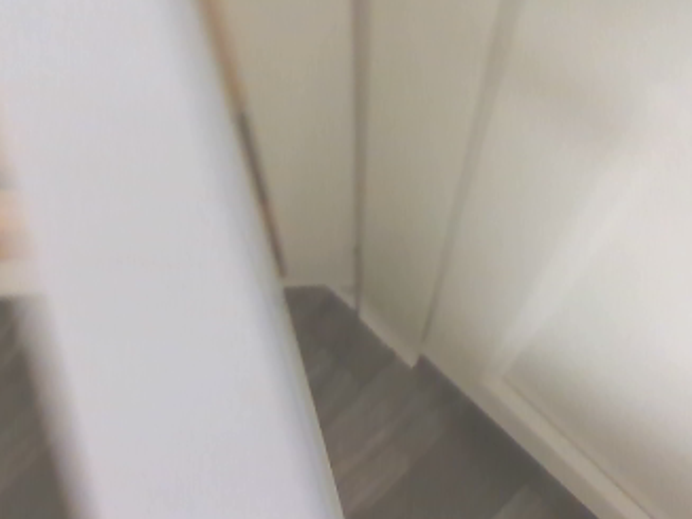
distance from camera to point [424, 441], in centimeters? 90.9
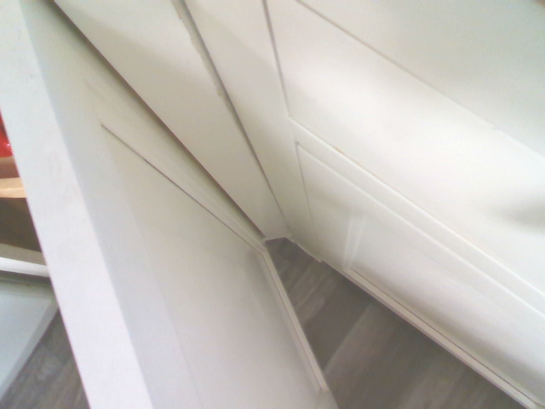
distance from camera to point [488, 374], in centimeters? 77.9
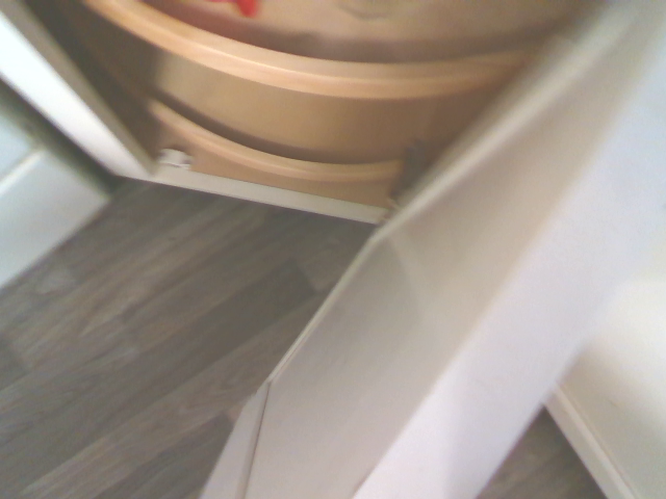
distance from camera to point [24, 213], in centimeters? 68.2
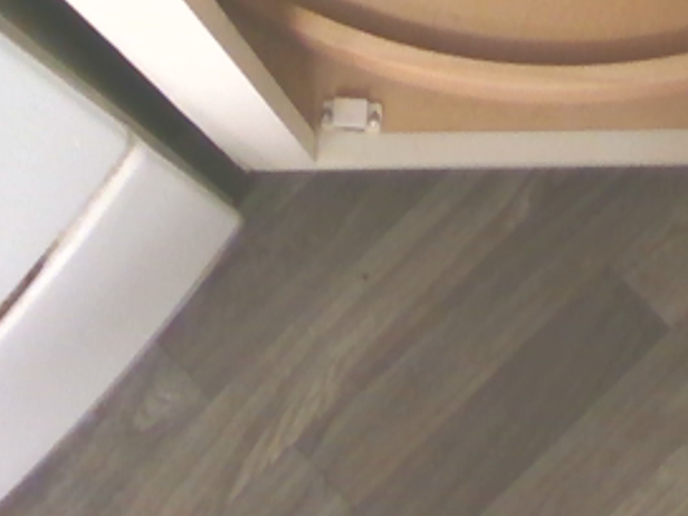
distance from camera to point [509, 165], in centimeters? 103.8
